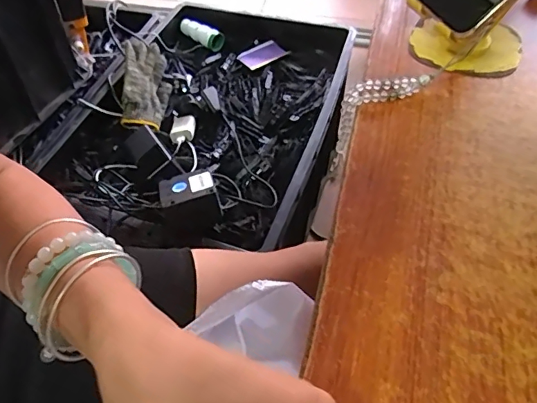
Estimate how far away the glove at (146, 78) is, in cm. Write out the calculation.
Edges: (143, 40), (140, 125)
Real size ≈ 16.1 cm
Size in pixels = √((143 − 140)² + (125 − 40)²) = 85 px
Focal length ≈ 470 px
Distance from the camera = focal length × real size ÷ size in pixels = 470 × 16.1 ÷ 85 = 89.0 cm
